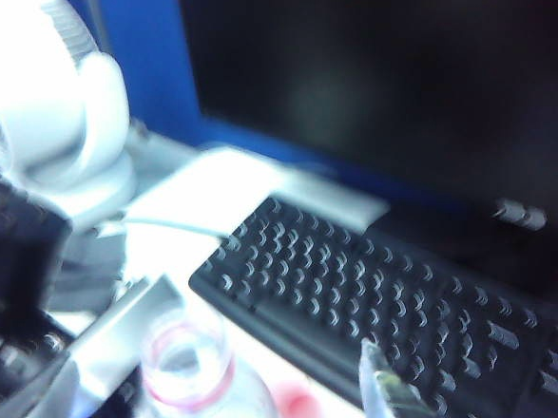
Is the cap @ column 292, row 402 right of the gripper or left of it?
Right
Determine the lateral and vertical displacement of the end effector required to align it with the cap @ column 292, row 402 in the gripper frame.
Right: 32 millimeters, down: 247 millimeters
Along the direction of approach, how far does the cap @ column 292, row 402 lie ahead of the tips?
146 millimeters
